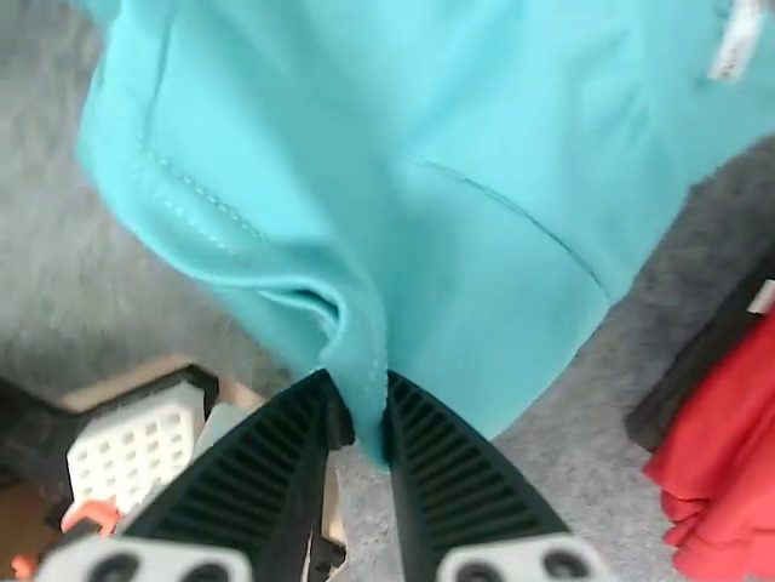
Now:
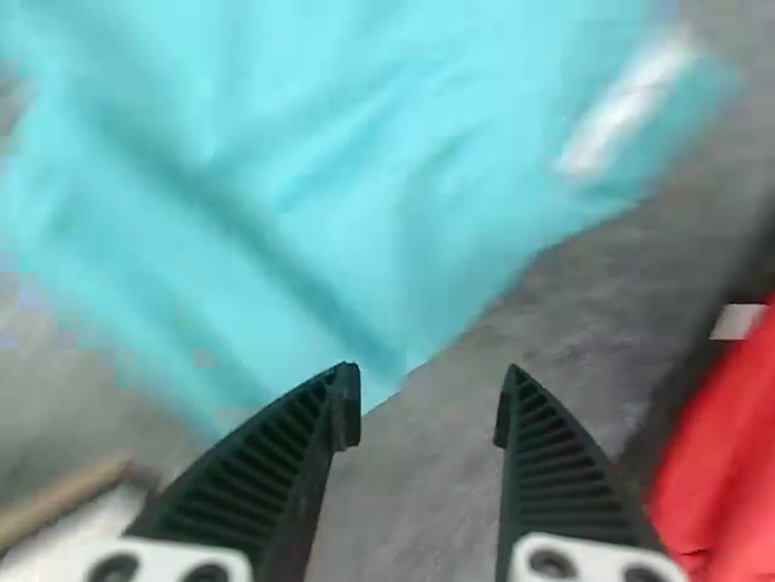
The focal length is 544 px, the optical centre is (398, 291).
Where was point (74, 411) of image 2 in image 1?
[148, 313]
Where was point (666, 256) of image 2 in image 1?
[714, 222]
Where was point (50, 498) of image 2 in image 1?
[123, 387]
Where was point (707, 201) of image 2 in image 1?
[764, 171]
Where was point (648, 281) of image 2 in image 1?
[692, 245]
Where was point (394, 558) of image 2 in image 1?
hidden
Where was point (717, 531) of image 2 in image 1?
[720, 483]
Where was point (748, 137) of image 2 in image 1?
out of view
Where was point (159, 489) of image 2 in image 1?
[217, 388]
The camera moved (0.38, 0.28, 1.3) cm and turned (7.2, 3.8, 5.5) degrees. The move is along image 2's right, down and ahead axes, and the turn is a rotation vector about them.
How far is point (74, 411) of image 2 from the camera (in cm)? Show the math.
Same point in image 1: (148, 313)
Lens distortion: small
With the camera's turn undone = (148, 313) rotated by (-7.2, -3.8, -5.5) degrees = (105, 411)
Disparity in x = 105 - 74 = 31 px
Pixels from centre = 105 - 398 = -293 px
Depth = (focal length × move right - pixels from centre × move ahead) / disparity = (544 × 0.38 - (-293) × 1.3) / 31 = (206.72 - (-380.9)) / 31 = 587.62 / 31 = 19.0 cm
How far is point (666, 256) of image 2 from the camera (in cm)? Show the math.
Same point in image 1: (714, 222)
Lens distortion: small
With the camera's turn undone = (714, 222) rotated by (-7.2, -3.8, -5.5) degrees = (660, 265)
Disparity in y = 265 - 256 = 9 px, too small to triangulate
Depth by eye ≈ 20.6 cm
